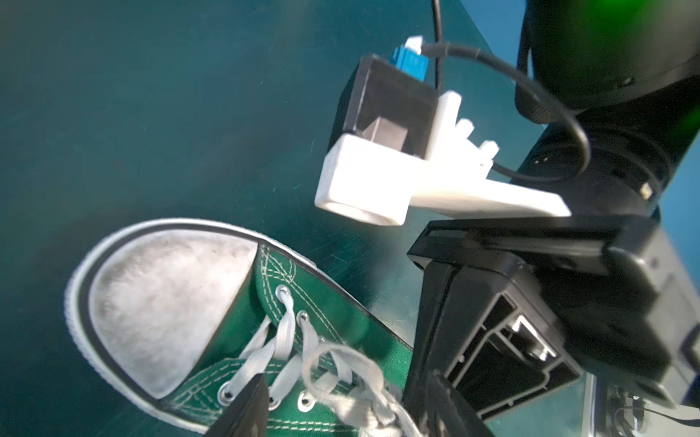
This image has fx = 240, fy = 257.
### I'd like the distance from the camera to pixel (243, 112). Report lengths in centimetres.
17.2

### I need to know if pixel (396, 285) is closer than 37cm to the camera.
Yep

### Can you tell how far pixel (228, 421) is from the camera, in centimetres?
6.9

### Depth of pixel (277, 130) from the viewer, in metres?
0.181

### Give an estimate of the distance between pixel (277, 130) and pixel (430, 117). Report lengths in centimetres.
13.0

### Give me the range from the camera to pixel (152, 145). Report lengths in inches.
5.6

